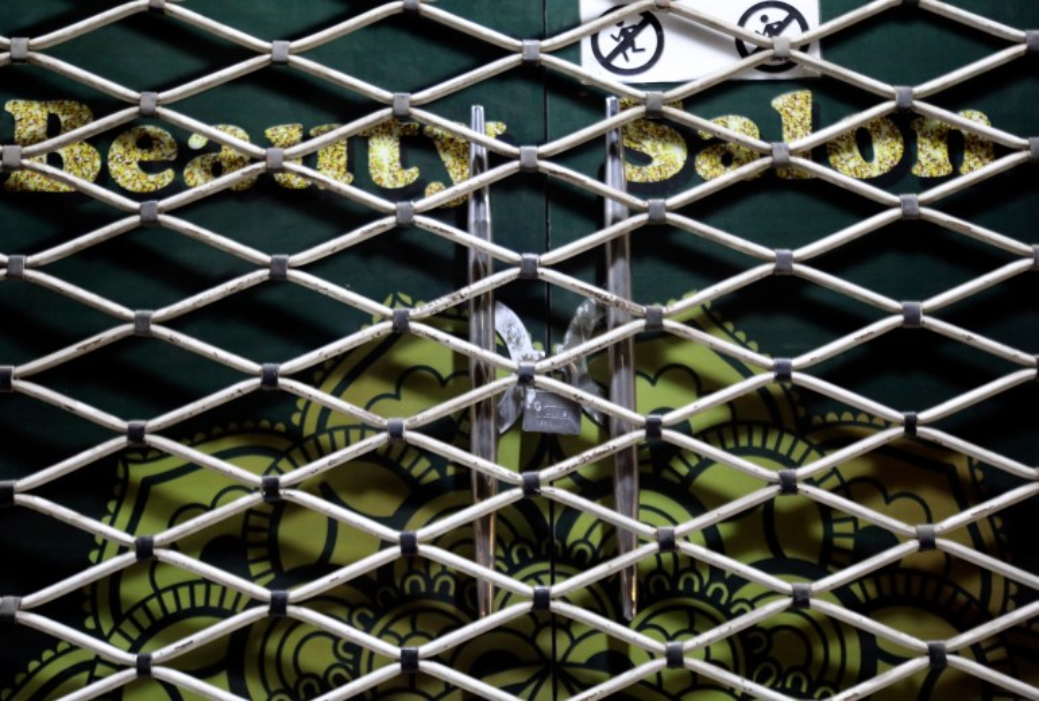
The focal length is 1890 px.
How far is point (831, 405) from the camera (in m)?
1.987
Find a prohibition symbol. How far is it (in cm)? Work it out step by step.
Pixel: (629, 45)
Edge pixels: (595, 58), (663, 30)
Size in the image = √((663 − 595)² + (58 − 30)²) = 74 px
Real size ≈ 7.8 cm
Depth = focal length × real size / size in the image = 1890 × 7.8 / 74 = 199.2 cm
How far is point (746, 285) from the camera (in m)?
1.990
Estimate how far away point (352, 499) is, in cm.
197.1
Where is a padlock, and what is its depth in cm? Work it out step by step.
Pixel: (551, 413)
Edge pixels: (524, 406), (579, 422)
Size in the image = √((579 − 524)² + (422 − 406)²) = 57 px
Real size ≈ 6.0 cm
Depth = focal length × real size / size in the image = 1890 × 6.0 / 57 = 198.9 cm
